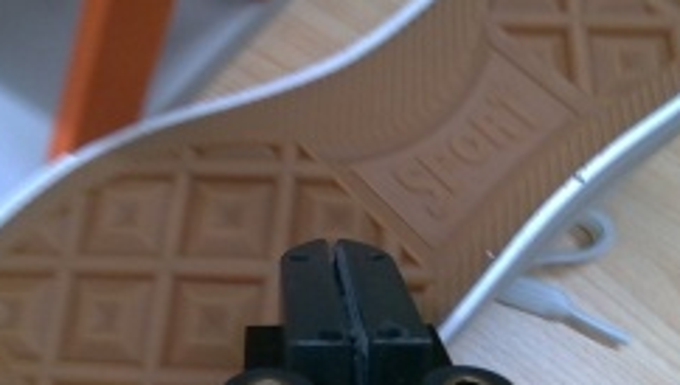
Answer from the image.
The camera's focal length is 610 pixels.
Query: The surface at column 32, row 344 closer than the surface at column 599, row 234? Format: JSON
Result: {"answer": true}
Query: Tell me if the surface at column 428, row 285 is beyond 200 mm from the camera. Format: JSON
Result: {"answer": false}
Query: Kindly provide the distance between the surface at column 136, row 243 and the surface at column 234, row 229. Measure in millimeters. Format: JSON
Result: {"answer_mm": 23}
